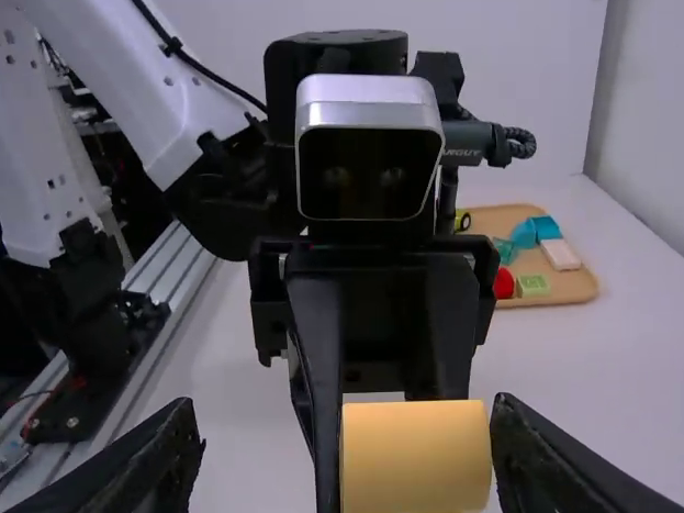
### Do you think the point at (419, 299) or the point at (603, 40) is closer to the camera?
point at (419, 299)

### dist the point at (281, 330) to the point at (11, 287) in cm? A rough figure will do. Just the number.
33

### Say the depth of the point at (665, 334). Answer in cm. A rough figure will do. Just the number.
45

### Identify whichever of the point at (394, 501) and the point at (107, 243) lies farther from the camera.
point at (107, 243)

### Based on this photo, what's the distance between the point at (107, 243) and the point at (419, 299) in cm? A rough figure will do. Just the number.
36

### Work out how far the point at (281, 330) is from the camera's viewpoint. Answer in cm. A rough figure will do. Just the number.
18

